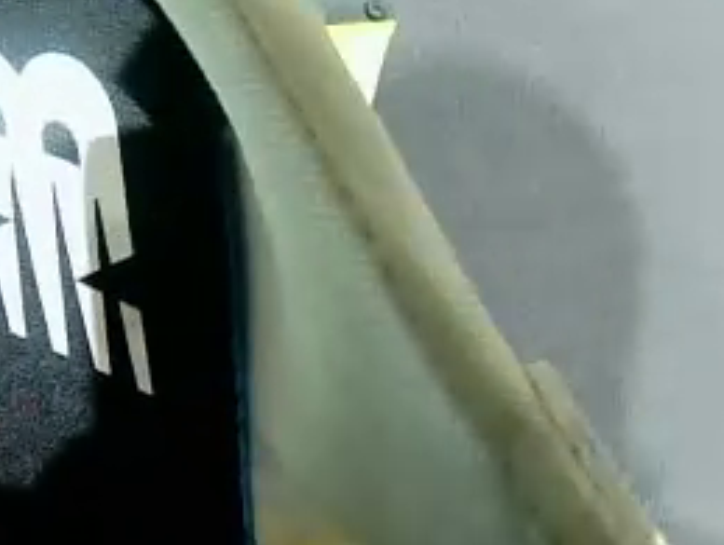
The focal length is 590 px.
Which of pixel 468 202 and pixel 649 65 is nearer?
pixel 468 202

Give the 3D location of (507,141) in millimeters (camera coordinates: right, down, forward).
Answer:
(38, -34, 147)

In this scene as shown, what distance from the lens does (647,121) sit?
0.16 metres

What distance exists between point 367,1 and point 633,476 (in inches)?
5.45

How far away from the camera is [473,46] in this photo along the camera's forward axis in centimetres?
14.8

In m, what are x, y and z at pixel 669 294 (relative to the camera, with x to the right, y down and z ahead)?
(0.092, 0.004, 0.158)

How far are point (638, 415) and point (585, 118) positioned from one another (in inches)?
3.19

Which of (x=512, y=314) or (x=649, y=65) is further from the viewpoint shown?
(x=649, y=65)

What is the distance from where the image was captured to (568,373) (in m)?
0.15

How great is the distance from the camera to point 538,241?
0.15 metres

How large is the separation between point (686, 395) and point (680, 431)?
11 mm

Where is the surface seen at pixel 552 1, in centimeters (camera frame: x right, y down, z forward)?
(6.0, -7.9, 15.6)

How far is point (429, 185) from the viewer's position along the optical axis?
0.461ft

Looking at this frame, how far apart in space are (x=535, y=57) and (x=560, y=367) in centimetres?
8.2

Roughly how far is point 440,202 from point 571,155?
0.04m

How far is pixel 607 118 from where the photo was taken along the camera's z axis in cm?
15.7

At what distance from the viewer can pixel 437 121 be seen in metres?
0.14

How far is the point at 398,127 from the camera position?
0.459 feet

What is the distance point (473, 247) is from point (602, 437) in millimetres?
63

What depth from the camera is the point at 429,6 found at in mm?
146
